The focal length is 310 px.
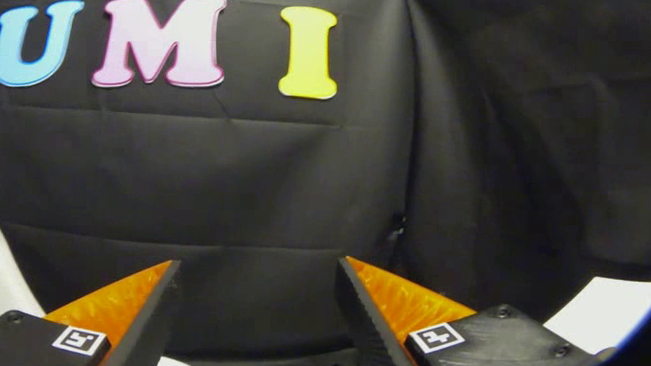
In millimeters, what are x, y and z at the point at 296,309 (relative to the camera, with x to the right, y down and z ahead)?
(-58, 380, 755)

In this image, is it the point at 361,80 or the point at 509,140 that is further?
the point at 361,80

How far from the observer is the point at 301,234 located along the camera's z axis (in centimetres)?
73.4

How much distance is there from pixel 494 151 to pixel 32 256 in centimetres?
114.1

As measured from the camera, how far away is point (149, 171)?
23.70 inches

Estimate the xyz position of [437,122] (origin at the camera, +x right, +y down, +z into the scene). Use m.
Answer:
(0.287, -0.163, 0.743)

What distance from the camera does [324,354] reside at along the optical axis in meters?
0.813

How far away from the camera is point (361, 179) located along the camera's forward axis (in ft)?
2.514

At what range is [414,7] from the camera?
733 mm

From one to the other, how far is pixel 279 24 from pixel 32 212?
2.688 ft

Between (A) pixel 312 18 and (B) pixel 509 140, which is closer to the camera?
(B) pixel 509 140

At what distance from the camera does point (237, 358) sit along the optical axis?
0.727 m

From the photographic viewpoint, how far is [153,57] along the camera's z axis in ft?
1.900

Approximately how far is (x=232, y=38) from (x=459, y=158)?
63.1cm

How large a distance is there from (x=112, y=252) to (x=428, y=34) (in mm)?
1009

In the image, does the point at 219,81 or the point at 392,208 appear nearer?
the point at 219,81

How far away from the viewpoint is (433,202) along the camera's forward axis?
776mm

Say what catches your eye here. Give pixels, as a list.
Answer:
- small square black-and-white marker [80, 340]
